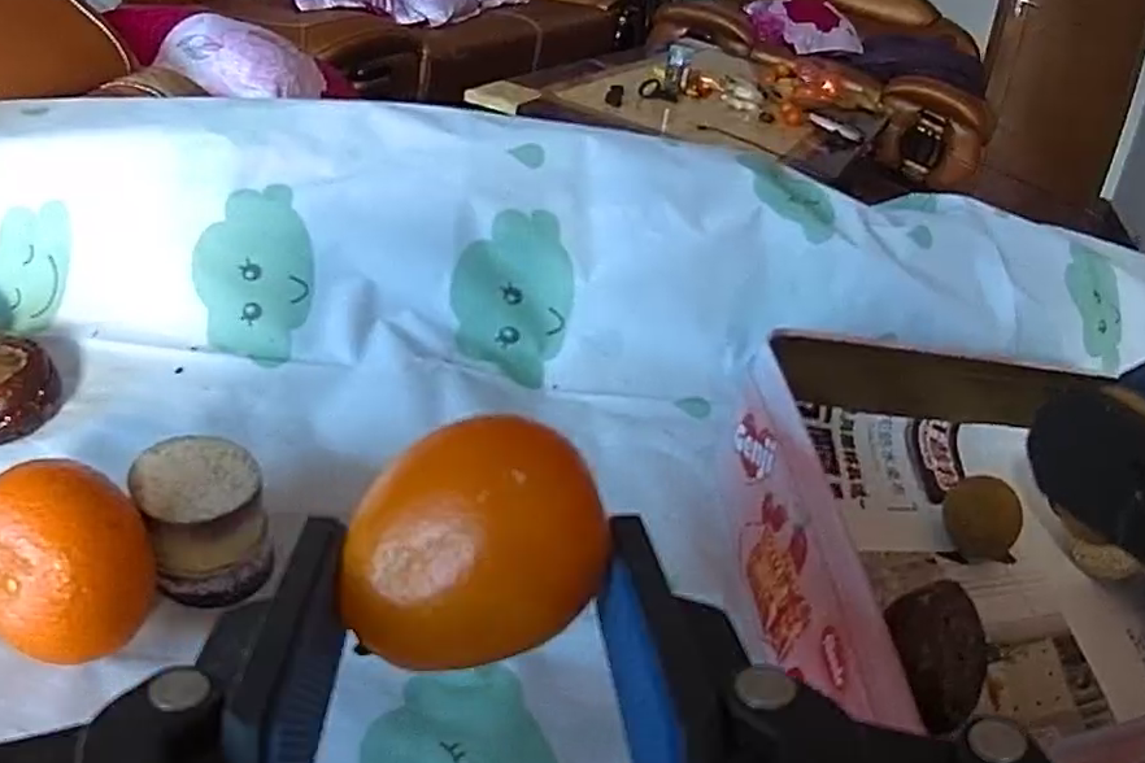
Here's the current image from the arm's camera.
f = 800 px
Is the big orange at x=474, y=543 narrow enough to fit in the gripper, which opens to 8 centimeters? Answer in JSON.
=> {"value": true}
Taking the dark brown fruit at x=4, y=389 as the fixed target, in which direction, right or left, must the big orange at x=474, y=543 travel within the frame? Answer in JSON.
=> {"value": "left"}
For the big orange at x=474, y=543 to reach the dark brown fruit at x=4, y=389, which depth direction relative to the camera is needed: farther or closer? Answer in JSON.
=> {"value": "farther"}
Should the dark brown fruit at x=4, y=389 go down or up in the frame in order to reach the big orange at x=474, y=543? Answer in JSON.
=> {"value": "down"}
